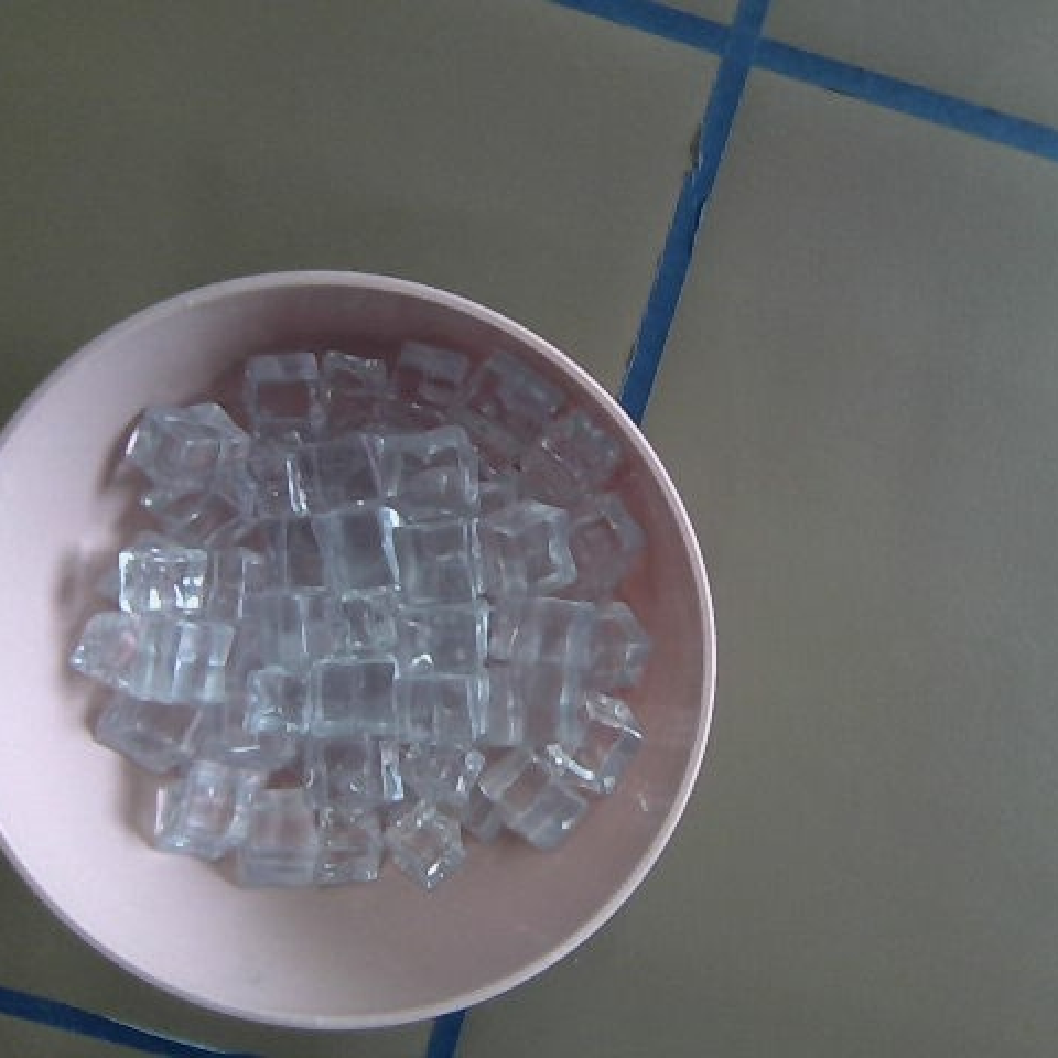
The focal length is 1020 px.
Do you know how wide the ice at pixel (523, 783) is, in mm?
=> Around 31 mm across.
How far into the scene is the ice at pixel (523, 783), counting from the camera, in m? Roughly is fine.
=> Looks like 0.32 m.
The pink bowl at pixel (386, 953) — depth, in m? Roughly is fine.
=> About 0.30 m from the camera.
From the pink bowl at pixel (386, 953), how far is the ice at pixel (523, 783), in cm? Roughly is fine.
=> roughly 6 cm
